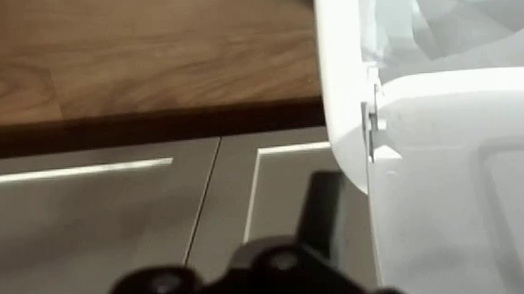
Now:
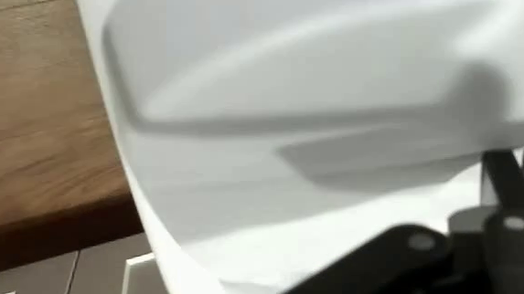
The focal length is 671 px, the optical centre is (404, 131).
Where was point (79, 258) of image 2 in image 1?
[220, 142]
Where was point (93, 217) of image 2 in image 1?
[228, 115]
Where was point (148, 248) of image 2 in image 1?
[275, 143]
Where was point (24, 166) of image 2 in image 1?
[183, 66]
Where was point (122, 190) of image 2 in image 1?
[254, 98]
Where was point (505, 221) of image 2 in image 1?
on the gripper
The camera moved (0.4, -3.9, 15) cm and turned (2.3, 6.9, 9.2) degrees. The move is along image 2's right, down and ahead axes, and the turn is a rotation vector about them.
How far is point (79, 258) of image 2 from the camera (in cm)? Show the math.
In image 1: (220, 142)
Lens distortion: small
Without the rotation = (220, 142) rotated by (-2.3, -6.9, -9.2) degrees = (136, 207)
Parallax in x = 136 - 79 = 57 px
Pixels from centre = 136 - 404 = -268 px
Depth = (focal length · move right - pixels from centre · move ahead) / parallax = (671 · 0.4 - (-268) · 15) / 57 = (268.4 - (-4020)) / 57 = 4288.4 / 57 = 75.2 cm
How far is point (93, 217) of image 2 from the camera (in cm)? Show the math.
In image 1: (228, 115)
Lens distortion: small
Without the rotation = (228, 115) rotated by (-2.3, -6.9, -9.2) degrees = (140, 178)
Parallax in x = 140 - 93 = 47 px
Pixels from centre = 140 - 404 = -264 px
Depth = (focal length · move right - pixels from centre · move ahead) / parallax = (671 · 0.4 - (-264) · 15) / 47 = (268.4 - (-3960)) / 47 = 4228.4 / 47 = 90.0 cm
